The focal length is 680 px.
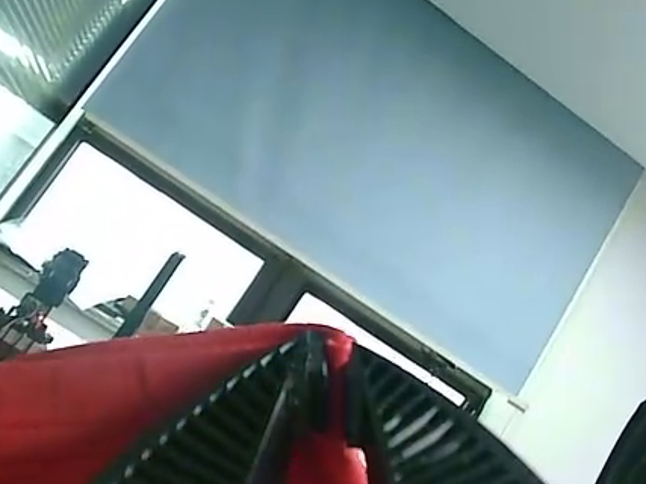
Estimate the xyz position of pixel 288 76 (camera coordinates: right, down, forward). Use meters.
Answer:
(-0.127, -0.613, 2.553)

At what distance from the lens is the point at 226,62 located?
252.3 centimetres

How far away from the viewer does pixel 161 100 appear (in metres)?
2.471

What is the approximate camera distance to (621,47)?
2324 mm

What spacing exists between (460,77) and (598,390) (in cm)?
137.1

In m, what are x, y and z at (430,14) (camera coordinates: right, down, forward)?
(0.422, -0.892, 2.672)

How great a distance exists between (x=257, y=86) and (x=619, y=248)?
1598mm

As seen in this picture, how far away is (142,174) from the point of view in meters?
2.457

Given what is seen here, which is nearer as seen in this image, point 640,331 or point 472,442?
point 472,442

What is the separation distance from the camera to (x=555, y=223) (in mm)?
2682

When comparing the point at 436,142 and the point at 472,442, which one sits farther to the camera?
the point at 436,142

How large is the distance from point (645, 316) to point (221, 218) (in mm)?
1765

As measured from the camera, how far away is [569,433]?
8.661 feet

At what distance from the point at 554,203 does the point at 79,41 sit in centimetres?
180.9

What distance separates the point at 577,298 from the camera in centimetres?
269.7

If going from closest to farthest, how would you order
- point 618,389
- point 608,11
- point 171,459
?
point 171,459 → point 608,11 → point 618,389

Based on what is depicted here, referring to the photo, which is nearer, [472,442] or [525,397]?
[472,442]

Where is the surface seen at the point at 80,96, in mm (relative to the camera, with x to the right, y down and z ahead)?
(-820, -496, 2403)

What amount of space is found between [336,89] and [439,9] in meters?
0.534

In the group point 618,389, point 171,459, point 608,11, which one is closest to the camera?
point 171,459

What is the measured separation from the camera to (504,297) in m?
2.615

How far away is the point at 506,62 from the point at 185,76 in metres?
1.248

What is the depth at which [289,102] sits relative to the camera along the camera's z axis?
2.543 meters
